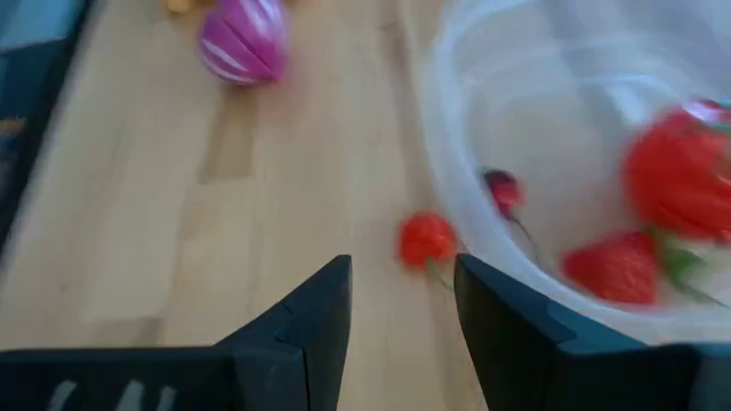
[request] Check if the spot at <96, 203> is closer to camera than the spot at <435, 376>. Answer yes or no.
[reply] No.
[request] Depth of the small red fruit near <426, 239> from the viewer?
[reply] About 16.1 centimeters.
[request] Checking: how far is the spot at <334, 268> from my camera right now?
[reply] About 9.4 centimeters.
[request] How far is the small red fruit near <426, 239> located from the spot at <334, 268>?
[reply] About 7.4 centimeters.
[request] So how far away from us is the spot at <528, 324> in this picture?
[reply] About 6.4 centimeters.
